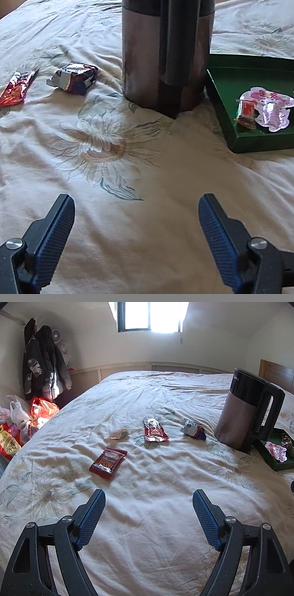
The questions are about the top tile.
What's the depth of the tray at [293, 145] in this frame?
Options: 12 inches | 21 inches | 6 inches
12 inches
How far from the camera would you say the spot at [44, 94] is?
Options: 15 inches | 8 inches | 5 inches | 26 inches
15 inches
What's the distance to the spot at [6, 245] from the camera position?
Options: 3 inches | 1 inch | 2 inches
3 inches
Q: distance between the spot at [273, 205] and the tray at [293, 145]?
Options: 20 inches | 5 inches | 10 inches
5 inches
What's the camera depth reading for the spot at [142, 192]?
Options: 6 inches | 10 inches
10 inches
The spot at [273, 205] — depth?
Options: 9 inches | 51 inches | 16 inches | 28 inches
9 inches
Find the depth of the spot at [277, 202].
Options: 6 inches | 13 inches | 4 inches | 9 inches
9 inches
Work out how far the spot at [177, 54] is from the camera's viewpoint.
Options: 9 inches | 4 inches
9 inches
